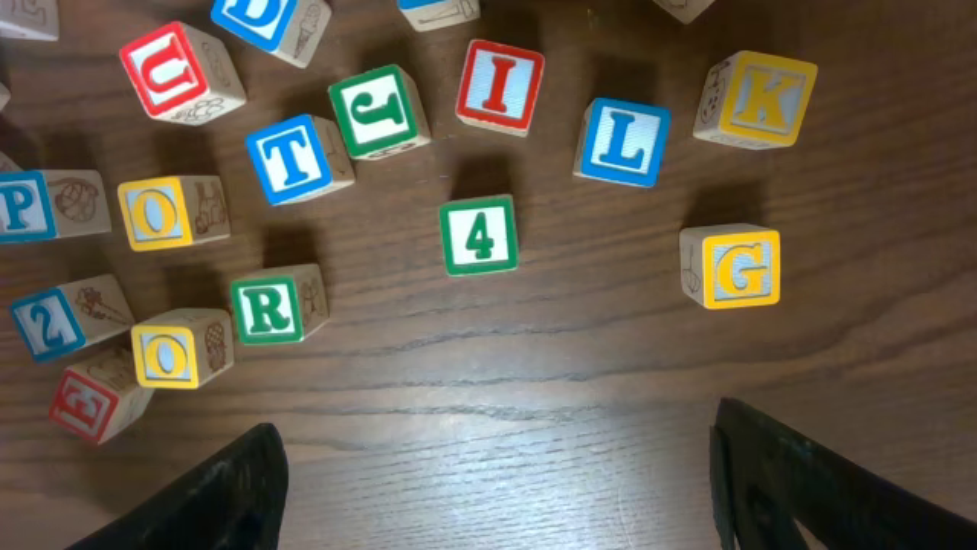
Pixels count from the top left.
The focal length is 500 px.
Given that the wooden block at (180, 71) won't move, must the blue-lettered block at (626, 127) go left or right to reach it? Left
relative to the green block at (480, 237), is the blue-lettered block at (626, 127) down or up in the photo Up
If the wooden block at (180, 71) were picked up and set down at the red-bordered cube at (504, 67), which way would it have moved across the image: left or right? Right
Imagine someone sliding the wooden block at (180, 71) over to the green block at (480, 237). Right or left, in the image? Right
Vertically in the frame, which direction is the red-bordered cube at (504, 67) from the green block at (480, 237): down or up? Up
